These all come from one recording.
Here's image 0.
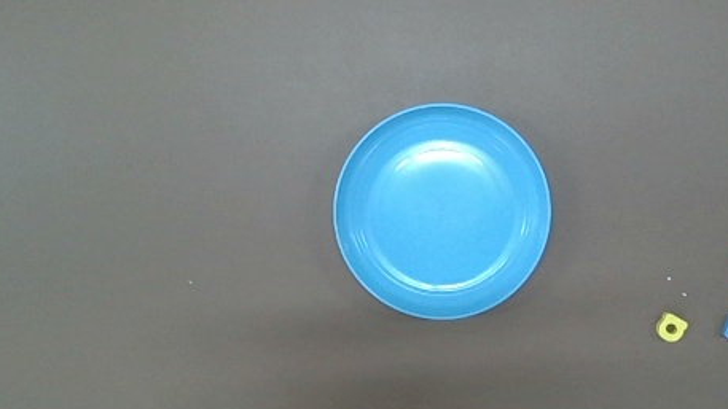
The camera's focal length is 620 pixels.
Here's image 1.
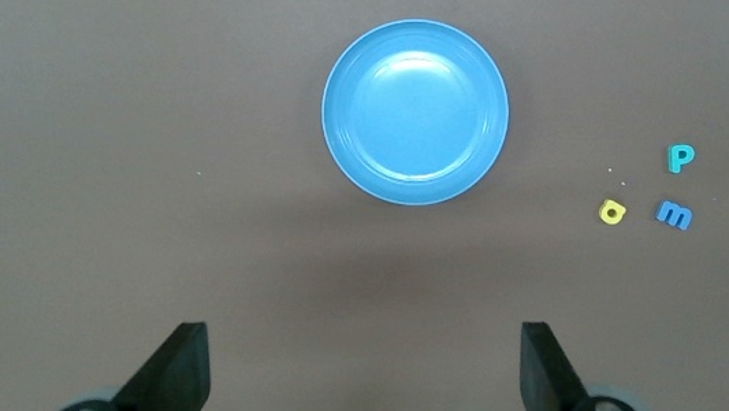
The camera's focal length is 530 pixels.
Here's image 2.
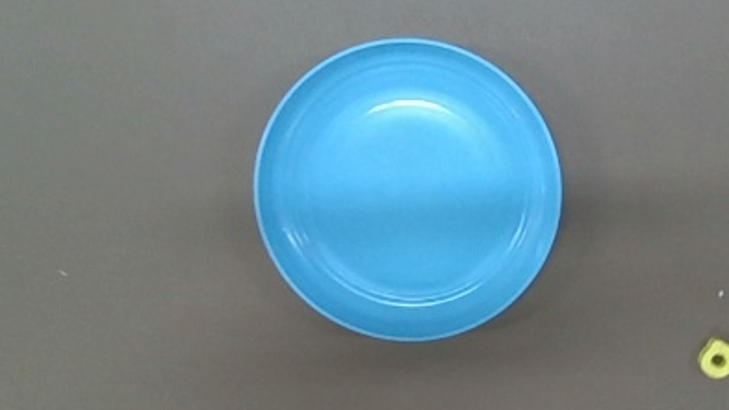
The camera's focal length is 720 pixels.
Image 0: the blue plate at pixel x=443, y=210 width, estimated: 19.8 cm
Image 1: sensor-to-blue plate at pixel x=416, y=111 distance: 57.9 cm
